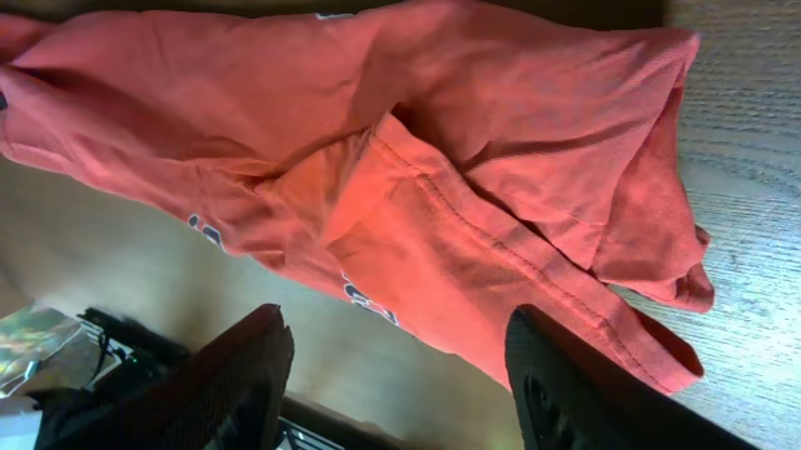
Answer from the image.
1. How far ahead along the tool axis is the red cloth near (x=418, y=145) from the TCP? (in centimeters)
9.3
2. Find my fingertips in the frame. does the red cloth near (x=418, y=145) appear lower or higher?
Higher
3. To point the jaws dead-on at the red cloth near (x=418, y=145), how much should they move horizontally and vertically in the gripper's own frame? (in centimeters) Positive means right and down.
[0.8, -3.1]
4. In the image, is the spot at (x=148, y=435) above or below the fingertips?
Below
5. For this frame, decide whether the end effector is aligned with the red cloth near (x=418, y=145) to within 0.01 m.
No
